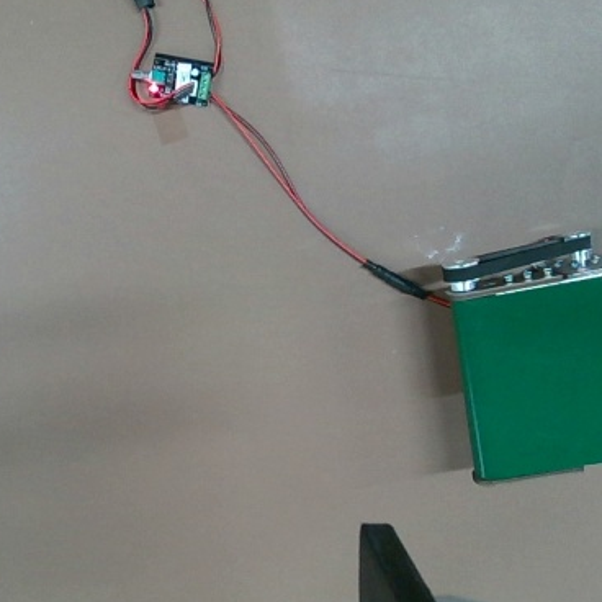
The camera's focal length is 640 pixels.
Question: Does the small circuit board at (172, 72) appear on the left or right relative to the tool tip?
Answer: I'm going with left.

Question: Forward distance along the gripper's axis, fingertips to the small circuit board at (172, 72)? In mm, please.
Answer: 368 mm ahead.

